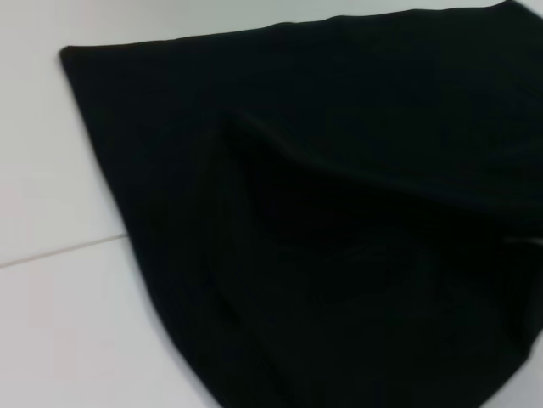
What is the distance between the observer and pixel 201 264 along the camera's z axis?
28.1 cm

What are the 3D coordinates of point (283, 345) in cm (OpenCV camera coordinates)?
(0.9, 6.6, 24.7)

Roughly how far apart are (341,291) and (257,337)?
2.14 inches

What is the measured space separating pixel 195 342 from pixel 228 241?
0.06 metres

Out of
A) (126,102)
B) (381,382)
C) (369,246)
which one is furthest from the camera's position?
(126,102)

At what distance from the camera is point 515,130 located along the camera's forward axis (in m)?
0.41

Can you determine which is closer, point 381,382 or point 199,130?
point 381,382

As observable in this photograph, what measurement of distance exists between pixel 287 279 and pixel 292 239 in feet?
0.10

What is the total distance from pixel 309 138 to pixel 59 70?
21.8cm

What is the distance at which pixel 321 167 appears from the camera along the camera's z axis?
0.33m

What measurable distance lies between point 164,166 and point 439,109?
0.23 metres

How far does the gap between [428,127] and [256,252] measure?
0.20 metres

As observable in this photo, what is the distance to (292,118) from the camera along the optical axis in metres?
0.40

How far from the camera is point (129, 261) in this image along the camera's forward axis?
0.944 feet

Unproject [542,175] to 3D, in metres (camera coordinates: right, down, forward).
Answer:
(0.194, -0.022, 0.367)

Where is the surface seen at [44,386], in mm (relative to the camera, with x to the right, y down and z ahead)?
(-98, 80, 231)

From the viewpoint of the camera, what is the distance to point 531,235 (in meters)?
0.32

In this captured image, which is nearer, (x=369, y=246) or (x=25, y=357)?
(x=25, y=357)

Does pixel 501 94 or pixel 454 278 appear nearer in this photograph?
pixel 454 278

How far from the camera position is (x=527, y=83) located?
46.3 centimetres

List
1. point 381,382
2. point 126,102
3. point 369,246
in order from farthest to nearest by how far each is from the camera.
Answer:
point 126,102
point 369,246
point 381,382

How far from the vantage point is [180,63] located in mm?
435

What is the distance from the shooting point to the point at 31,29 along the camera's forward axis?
0.48 metres
